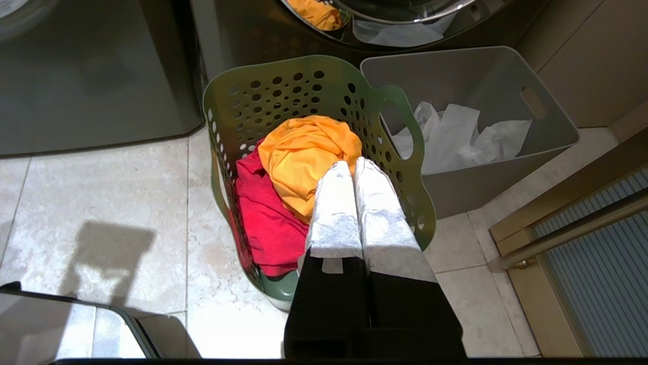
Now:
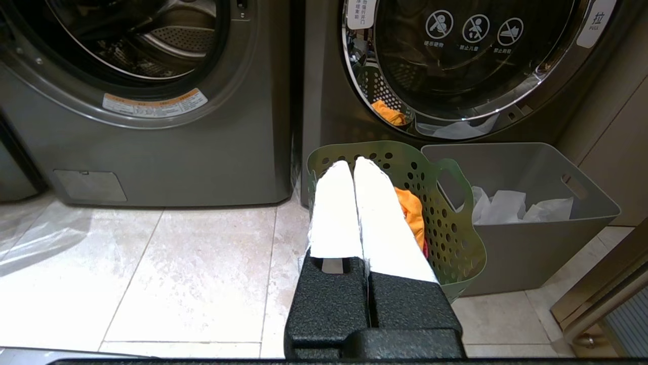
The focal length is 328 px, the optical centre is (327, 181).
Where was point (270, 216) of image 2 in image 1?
[180, 151]
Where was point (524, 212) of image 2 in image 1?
[477, 134]
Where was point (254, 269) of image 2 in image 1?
[168, 224]
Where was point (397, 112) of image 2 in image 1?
[328, 8]
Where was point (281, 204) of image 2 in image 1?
[193, 134]
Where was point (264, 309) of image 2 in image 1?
[185, 272]
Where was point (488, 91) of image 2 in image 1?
out of view
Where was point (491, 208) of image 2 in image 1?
[441, 130]
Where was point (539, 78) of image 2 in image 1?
out of view
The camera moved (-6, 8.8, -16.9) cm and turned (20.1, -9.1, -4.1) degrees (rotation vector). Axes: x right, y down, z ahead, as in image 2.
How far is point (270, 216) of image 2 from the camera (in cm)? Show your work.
Same point in image 1: (180, 151)
Lens distortion: small
Corrected for the turn = (180, 151) rotated by (-20.1, 9.1, 4.1) degrees = (235, 258)
Parallax in y = 258 - 216 = 42 px
Pixels from centre = 258 - 181 = 77 px
Depth = (focal length * move down - pixels from centre * move ahead) / parallax = (328 * 8.8 - 77 * (-16.9)) / 42 = (2886.4 - (-1301.3)) / 42 = 4187.7 / 42 = 99.7 cm
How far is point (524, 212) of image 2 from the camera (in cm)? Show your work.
Same point in image 1: (477, 134)
Lens distortion: small
Corrected for the turn = (477, 134) rotated by (-20.1, 9.1, 4.1) degrees = (549, 266)
Parallax in y = 266 - 212 = 54 px
Pixels from centre = 266 - 181 = 85 px
Depth = (focal length * move down - pixels from centre * move ahead) / parallax = (328 * 8.8 - 85 * (-16.9)) / 54 = (2886.4 - (-1436.5)) / 54 = 4322.9 / 54 = 80.1 cm
